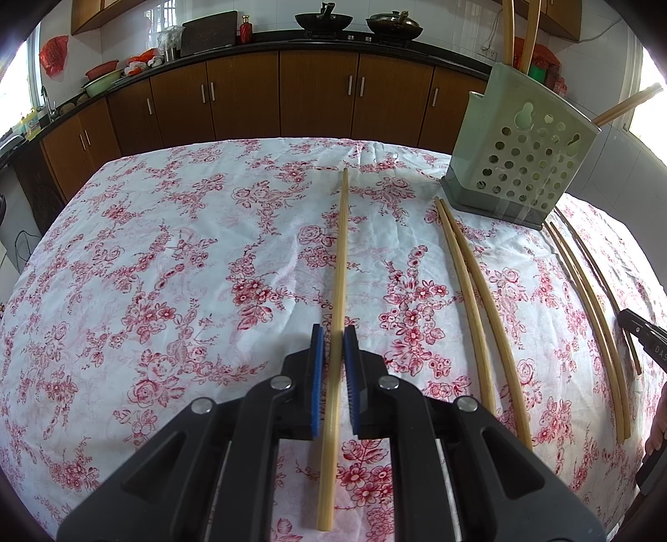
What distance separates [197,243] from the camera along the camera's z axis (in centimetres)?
16.8

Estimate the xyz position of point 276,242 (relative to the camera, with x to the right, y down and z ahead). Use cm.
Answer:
(-3.8, -2.1, 17.3)

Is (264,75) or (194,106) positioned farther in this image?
(194,106)

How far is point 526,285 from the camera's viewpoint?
0.16 m

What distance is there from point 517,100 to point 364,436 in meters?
0.23

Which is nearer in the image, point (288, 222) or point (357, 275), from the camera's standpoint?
point (357, 275)

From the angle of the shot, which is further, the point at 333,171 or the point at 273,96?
the point at 273,96

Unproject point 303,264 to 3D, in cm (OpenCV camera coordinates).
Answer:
(-1.8, -0.5, 16.2)

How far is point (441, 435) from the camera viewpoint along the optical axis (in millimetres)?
63

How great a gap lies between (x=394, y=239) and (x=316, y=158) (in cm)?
13.6

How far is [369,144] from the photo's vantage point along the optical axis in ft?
0.95

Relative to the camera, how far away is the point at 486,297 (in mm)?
150

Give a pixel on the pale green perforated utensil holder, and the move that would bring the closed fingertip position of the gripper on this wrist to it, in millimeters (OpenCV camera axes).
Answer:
[517,167], offset (166, -128, 40)

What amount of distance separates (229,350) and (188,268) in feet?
0.22

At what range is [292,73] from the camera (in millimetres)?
953

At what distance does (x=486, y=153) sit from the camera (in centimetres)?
16.9

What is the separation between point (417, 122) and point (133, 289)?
4.697ft

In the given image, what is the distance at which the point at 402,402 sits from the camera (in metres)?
0.07

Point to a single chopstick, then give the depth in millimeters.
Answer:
(341, 259), 163 millimeters
